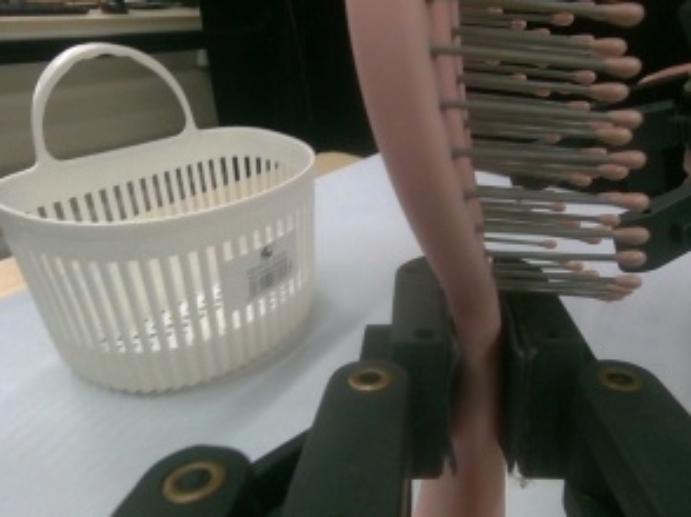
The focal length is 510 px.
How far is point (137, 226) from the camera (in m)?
0.210
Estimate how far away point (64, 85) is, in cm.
125.7
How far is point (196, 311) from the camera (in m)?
0.243
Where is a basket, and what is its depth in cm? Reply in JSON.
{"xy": [158, 229], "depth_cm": 21.4}
